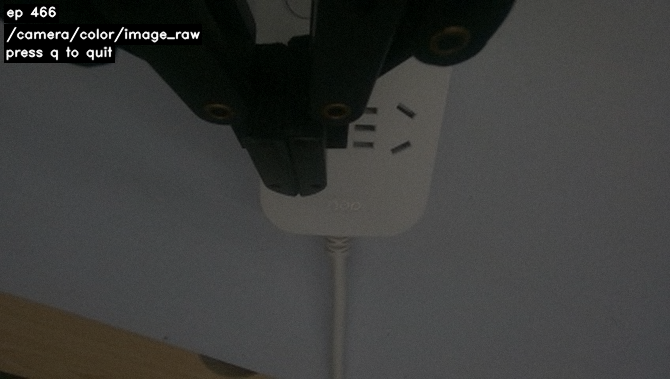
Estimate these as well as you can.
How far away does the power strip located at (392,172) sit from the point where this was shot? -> About 0.131 m
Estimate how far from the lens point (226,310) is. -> About 0.195 m
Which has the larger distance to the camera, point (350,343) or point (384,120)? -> Point (350,343)
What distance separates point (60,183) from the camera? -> About 0.163 m
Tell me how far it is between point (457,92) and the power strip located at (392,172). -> About 0.052 m
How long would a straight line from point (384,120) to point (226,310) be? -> About 0.142 m
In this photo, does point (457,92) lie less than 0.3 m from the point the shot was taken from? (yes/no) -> Yes
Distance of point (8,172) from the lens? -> About 0.160 m
